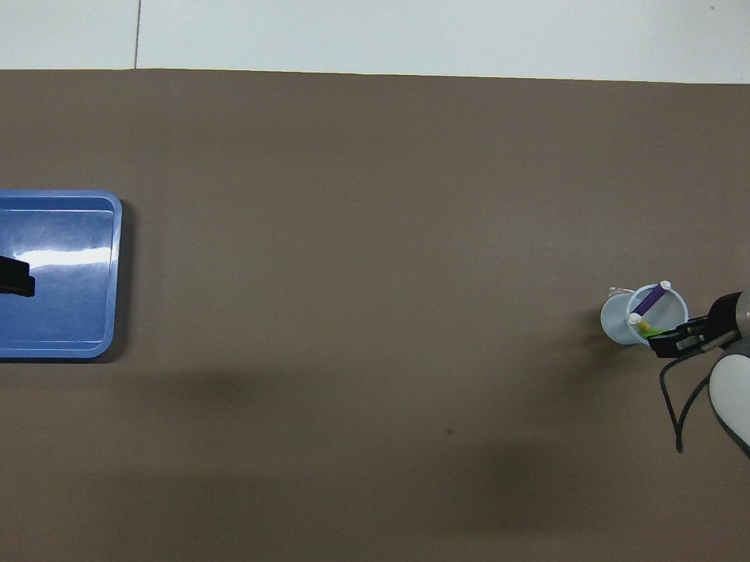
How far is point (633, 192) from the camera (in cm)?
91.3
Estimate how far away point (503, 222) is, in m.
0.898
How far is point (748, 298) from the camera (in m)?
0.574
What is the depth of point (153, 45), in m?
0.935
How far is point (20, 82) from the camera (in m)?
0.928
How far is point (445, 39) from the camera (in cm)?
94.3
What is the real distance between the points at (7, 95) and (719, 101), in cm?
123.6
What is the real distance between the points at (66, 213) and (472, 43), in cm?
75.4
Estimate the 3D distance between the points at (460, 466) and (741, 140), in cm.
74.0
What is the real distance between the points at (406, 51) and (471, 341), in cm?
51.8
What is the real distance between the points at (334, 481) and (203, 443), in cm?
21.4
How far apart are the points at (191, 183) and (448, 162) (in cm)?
43.8
